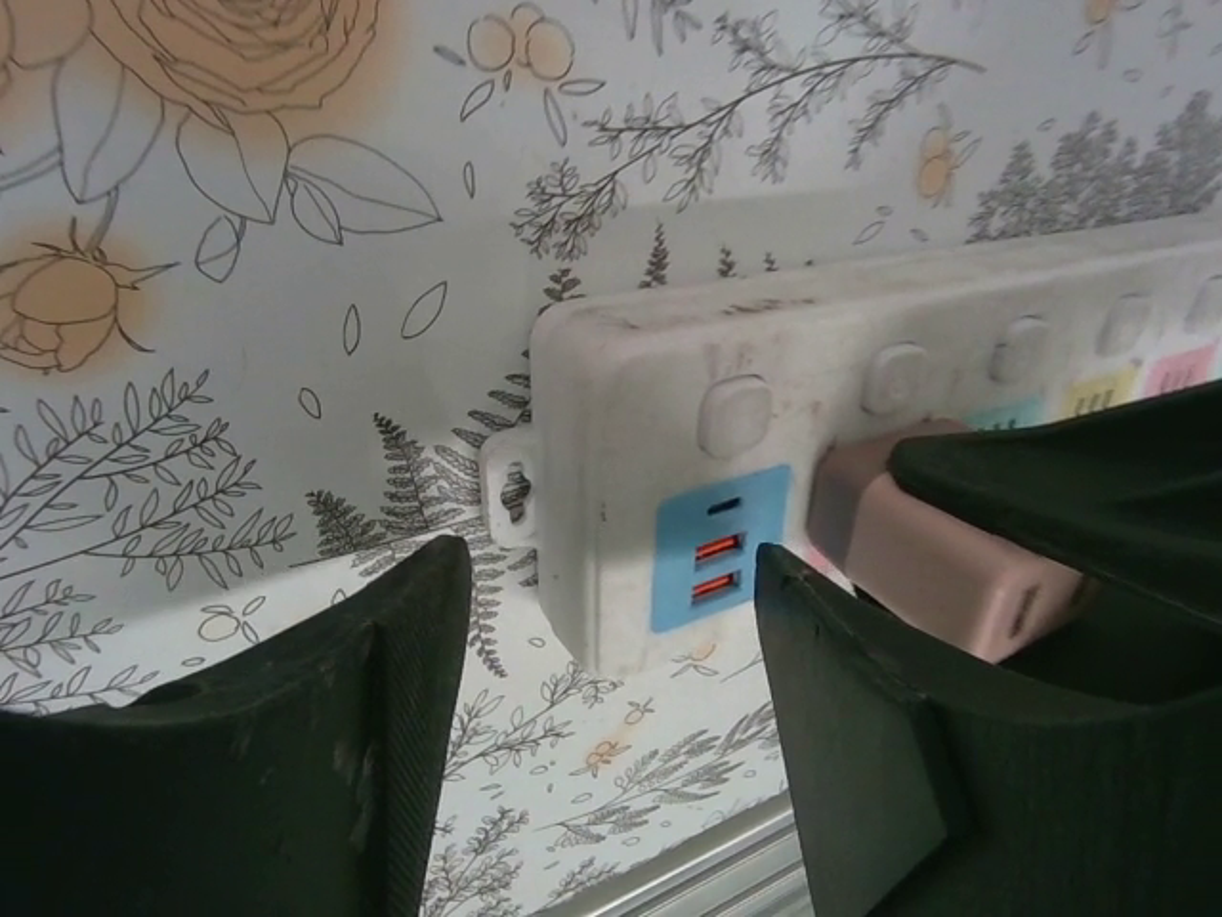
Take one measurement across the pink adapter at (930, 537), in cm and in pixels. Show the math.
Real size ≈ 5.1 cm
Endpoints: (854, 443), (1020, 648)
Size in the image = √((1020 - 854)² + (648 - 443)²) = 264 px
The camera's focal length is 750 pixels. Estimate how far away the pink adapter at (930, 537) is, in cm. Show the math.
Distance = focal length × real size / size in the image = 750 × 5.1 / 264 = 14.5 cm
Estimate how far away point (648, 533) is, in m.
0.146
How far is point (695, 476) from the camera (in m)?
0.145
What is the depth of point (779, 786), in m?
0.278
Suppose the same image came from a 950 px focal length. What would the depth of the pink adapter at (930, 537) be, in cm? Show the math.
Distance = focal length × real size / size in the image = 950 × 5.1 / 264 = 18.4 cm
